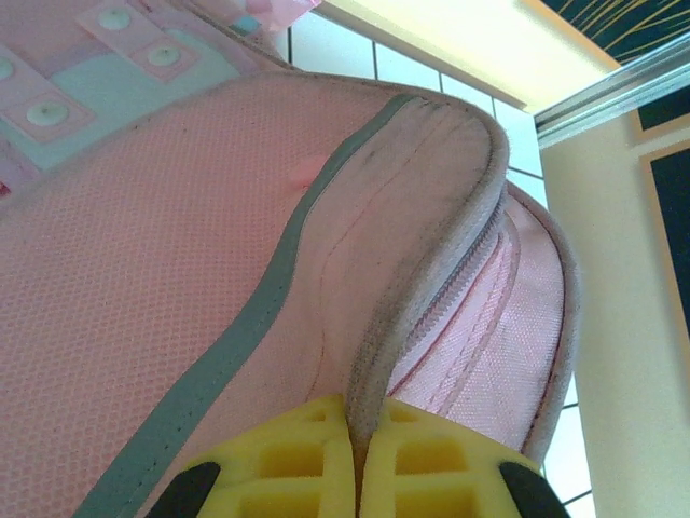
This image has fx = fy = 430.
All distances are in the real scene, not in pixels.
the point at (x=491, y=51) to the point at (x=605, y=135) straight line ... 22.4 cm
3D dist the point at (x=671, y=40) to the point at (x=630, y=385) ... 42.3 cm
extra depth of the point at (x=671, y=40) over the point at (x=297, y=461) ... 43.4 cm
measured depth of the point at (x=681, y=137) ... 52.3 cm
